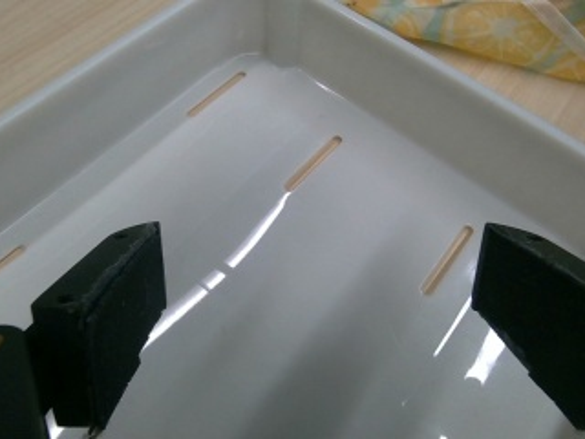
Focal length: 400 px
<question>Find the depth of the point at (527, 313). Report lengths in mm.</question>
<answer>I'd say 80 millimetres.</answer>
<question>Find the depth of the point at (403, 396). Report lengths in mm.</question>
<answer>I'd say 128 millimetres.</answer>
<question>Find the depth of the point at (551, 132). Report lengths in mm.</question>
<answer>I'd say 130 millimetres.</answer>
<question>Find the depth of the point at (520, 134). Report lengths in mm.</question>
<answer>I'd say 136 millimetres.</answer>
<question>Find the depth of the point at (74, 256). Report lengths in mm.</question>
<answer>I'd say 142 millimetres.</answer>
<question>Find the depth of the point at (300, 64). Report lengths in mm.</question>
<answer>I'd say 182 millimetres.</answer>
